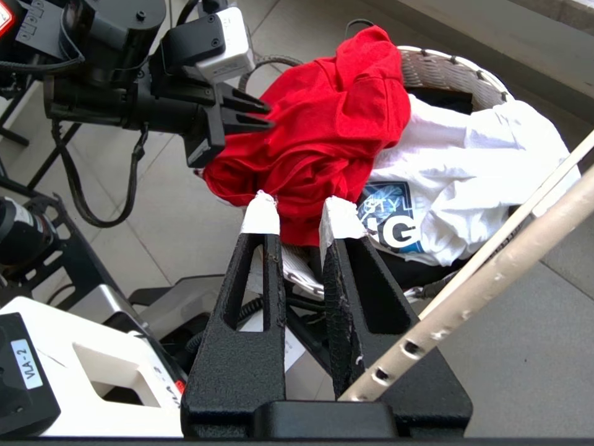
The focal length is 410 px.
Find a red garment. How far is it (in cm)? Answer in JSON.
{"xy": [336, 98], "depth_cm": 46.9}
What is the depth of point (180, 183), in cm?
112.5
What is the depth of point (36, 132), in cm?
151.3
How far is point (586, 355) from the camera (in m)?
0.639
